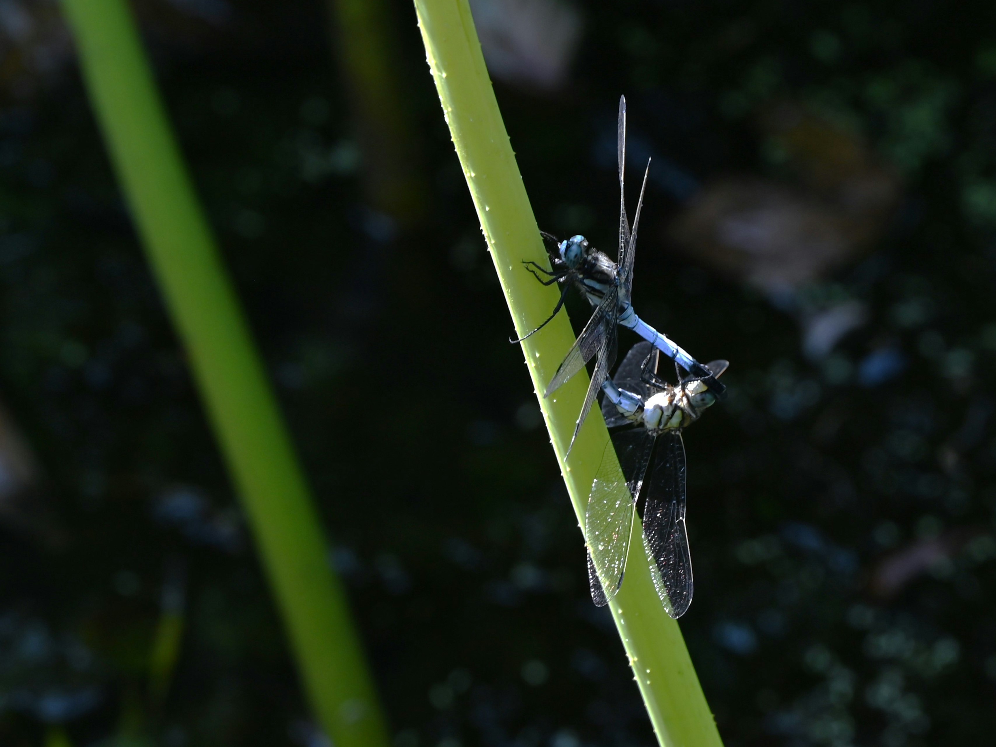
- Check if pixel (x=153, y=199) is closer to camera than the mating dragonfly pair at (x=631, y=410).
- no
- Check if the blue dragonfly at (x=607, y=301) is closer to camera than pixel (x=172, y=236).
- yes
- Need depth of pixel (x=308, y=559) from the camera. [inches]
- 15.0 inches
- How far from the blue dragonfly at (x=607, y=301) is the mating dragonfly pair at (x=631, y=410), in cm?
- 2.4 centimeters
